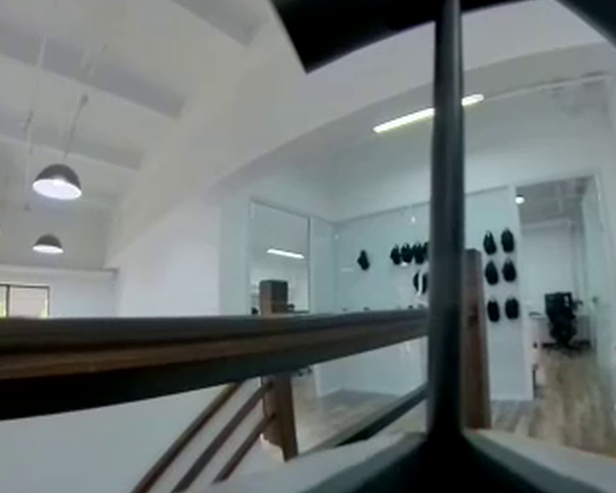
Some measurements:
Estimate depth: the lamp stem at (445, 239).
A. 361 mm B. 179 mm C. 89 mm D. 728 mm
C
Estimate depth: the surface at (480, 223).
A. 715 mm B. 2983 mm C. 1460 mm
B
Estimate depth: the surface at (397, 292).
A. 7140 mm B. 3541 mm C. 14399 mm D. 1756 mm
B
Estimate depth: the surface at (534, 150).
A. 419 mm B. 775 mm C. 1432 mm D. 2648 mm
D
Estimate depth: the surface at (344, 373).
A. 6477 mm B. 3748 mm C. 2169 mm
B
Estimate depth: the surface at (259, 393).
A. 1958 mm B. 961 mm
A
